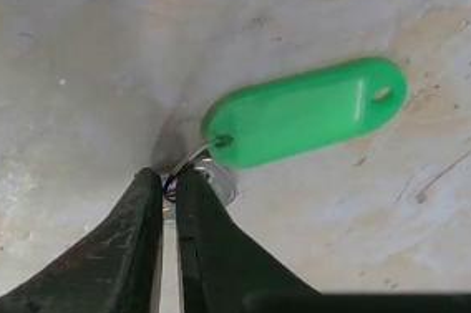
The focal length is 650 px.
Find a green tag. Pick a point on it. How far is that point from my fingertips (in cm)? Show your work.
Where the fingertips would meet: pixel (172, 178), depth ≈ 14.9 cm
Green tag: pixel (272, 121), depth ≈ 14.8 cm
Forward = object depth − fingertip depth = 14.8 − 14.9 = -0.1 cm
Right of the fingertips ≈ 2.3 cm
Down from the fingertips ≈ -1.3 cm
Total distance = √(forward² + right² + down²) = √((-0.1)² + 2.3² + (-1.3)²) = 2.6 cm
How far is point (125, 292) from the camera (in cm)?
7.8
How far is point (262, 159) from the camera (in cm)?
15.5
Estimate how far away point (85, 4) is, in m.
0.12
